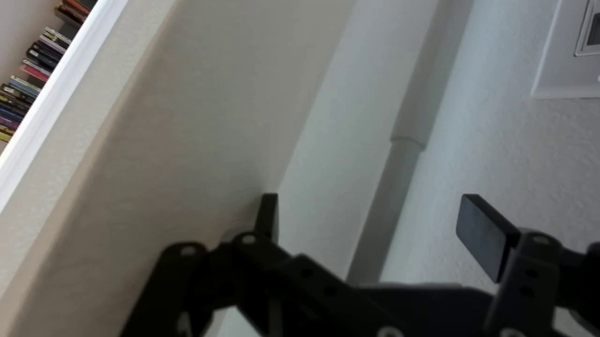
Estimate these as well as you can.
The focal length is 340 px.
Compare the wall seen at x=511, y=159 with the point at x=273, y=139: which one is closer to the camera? The point at x=273, y=139.
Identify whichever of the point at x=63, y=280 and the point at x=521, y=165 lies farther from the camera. The point at x=521, y=165.
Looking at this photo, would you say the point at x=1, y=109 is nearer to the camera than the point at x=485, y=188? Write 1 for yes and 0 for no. 0
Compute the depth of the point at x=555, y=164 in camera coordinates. About 188 mm.
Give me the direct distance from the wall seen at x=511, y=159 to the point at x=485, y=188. About 23 mm.
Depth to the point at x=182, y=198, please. About 121 mm.
